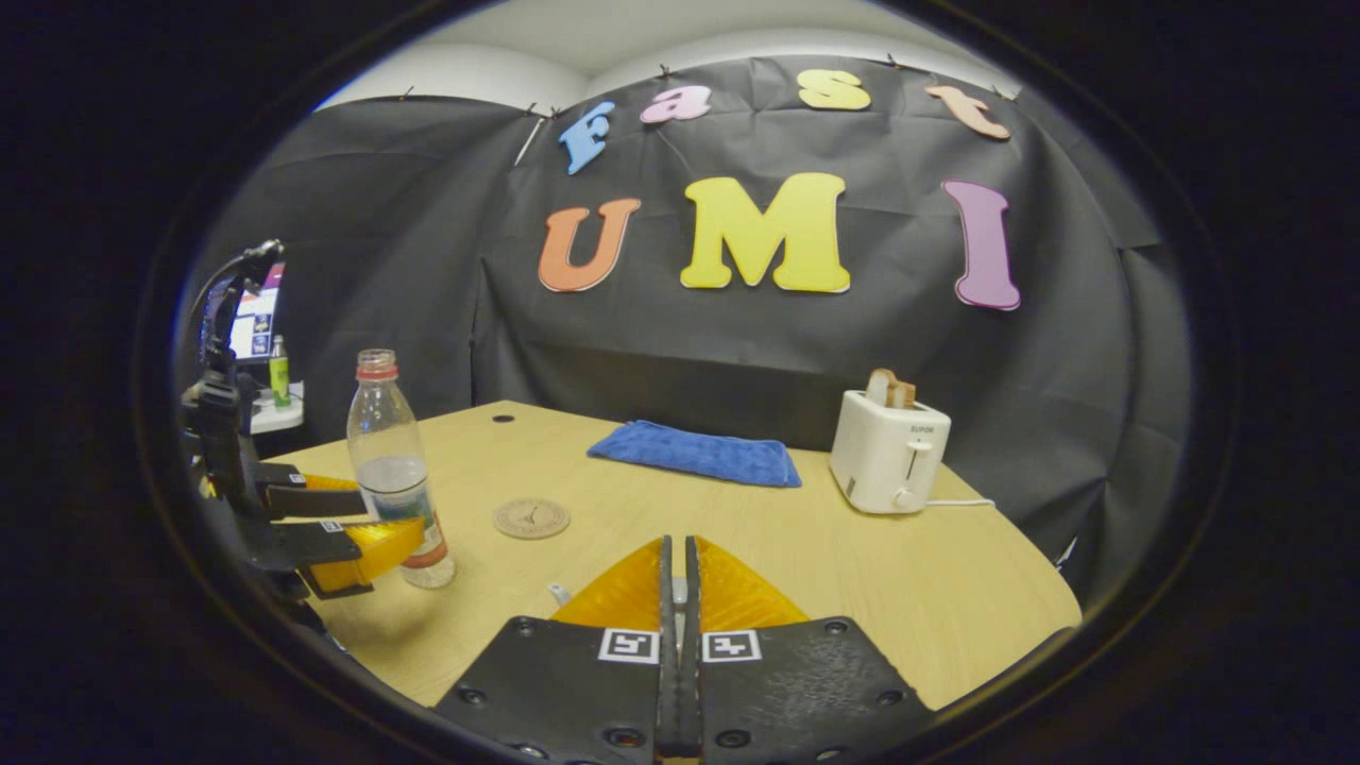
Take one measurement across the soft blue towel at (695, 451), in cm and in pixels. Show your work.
Actual span ≈ 35.3 cm
Edge pixels: (606, 438), (794, 467)
Span in the image = √((794 - 606)² + (467 - 438)²) = 190 px
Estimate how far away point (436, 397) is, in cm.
94.0
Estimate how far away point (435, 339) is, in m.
0.908
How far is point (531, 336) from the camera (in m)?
0.892
